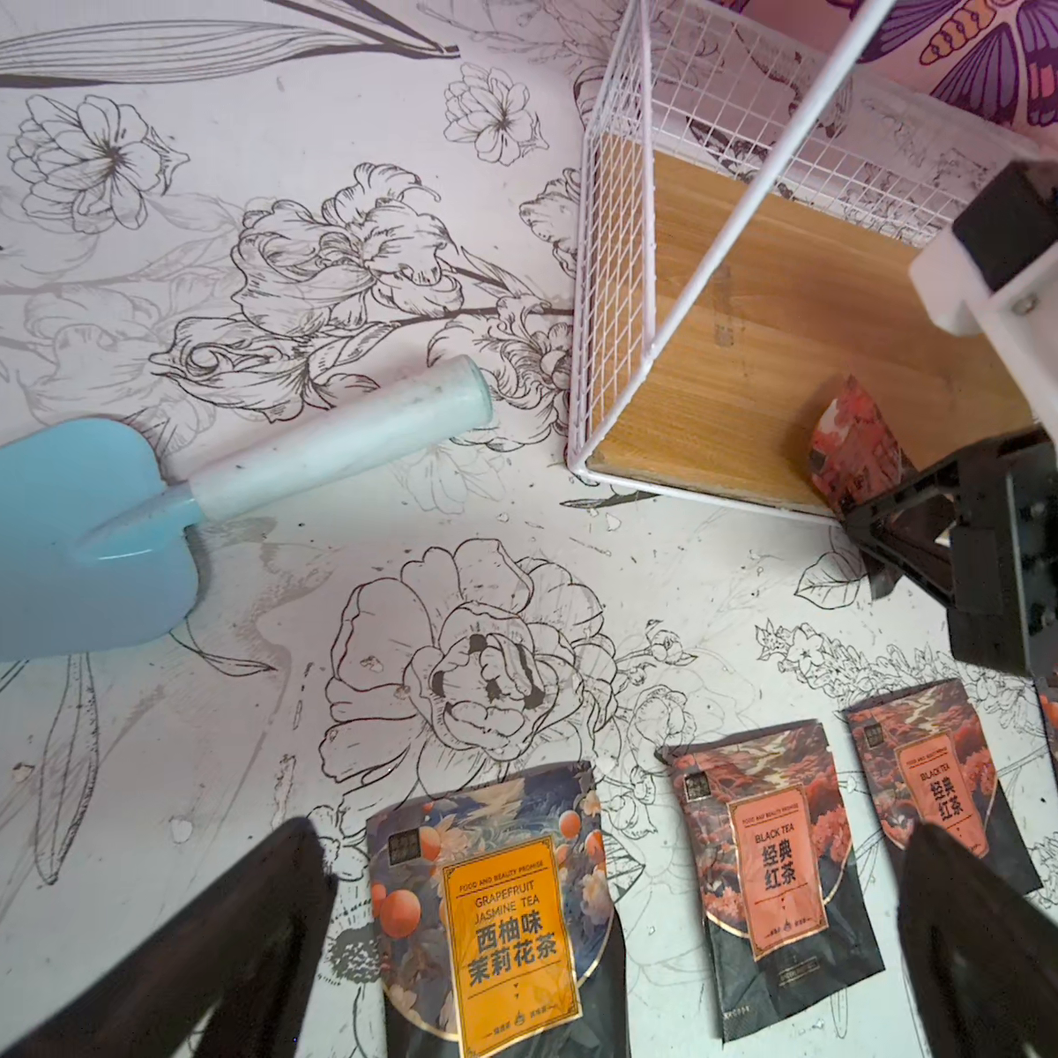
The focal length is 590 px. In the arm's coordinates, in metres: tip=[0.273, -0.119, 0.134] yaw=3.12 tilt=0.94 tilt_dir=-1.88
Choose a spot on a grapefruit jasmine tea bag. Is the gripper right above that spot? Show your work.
Grapefruit jasmine tea bag: pixel (508, 926)
Where the gripper would land: (488, 827)
Offset right in the image ≈ 0.008 m
Offset up in the image ≈ -0.026 m
Image right, in the arm's axes = (cos(yaw), sin(yaw)) = (cos(3.12), sin(3.12)) = (-1.000, 0.022)
Image up, in the arm's axes = (-sin(yaw), cos(yaw)) = (-0.022, -1.000)
Move = offset right × image right + offset up × image up = 0.008 × (-1.000, 0.022) + (-0.026) × (-0.022, -1.000) = (-0.007, 0.026) m
Target = tip + move = (0.273, -0.119) + (-0.007, 0.026) = (0.266, -0.093) m
Length of the move = √((-0.007)² + 0.026²) = 0.027 m
Lined up (within 0.02 m)? 0.027 ≥ 0.02, so no
